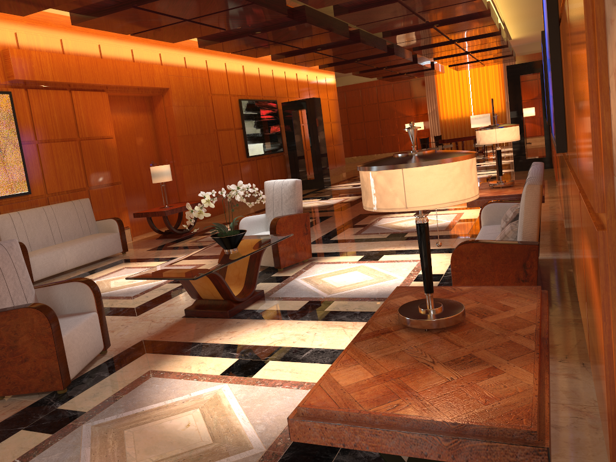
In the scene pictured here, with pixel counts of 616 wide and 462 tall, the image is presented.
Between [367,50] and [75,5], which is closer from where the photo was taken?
[75,5]

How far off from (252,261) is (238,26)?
4.83 metres

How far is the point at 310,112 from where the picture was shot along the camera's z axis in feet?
47.9

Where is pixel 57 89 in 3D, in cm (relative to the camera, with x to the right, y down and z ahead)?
(-388, -186, 826)

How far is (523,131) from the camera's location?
12.5 meters

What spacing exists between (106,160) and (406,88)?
1838cm

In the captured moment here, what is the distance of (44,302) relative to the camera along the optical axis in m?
3.92

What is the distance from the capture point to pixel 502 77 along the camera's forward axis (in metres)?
23.1

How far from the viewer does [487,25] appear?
37.0 feet

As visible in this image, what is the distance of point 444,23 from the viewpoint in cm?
1065

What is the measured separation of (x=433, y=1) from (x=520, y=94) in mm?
5040

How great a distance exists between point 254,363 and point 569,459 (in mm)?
1949

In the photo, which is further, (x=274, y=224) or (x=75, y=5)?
(x=75, y=5)

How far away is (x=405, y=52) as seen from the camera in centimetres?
1510

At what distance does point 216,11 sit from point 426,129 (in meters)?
18.8

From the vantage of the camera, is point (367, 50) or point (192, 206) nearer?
point (192, 206)

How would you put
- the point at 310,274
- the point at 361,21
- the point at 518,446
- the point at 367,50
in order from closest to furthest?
the point at 518,446, the point at 310,274, the point at 361,21, the point at 367,50

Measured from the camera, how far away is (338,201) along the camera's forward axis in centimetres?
1138

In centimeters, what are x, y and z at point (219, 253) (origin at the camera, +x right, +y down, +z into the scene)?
(-80, 39, 478)

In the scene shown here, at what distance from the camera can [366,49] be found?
12.3 metres

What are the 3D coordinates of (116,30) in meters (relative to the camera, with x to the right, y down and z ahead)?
(-2.76, -2.57, 7.67)

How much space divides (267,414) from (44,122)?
680 centimetres

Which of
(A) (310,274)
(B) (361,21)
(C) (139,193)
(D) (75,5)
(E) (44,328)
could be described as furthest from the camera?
(C) (139,193)
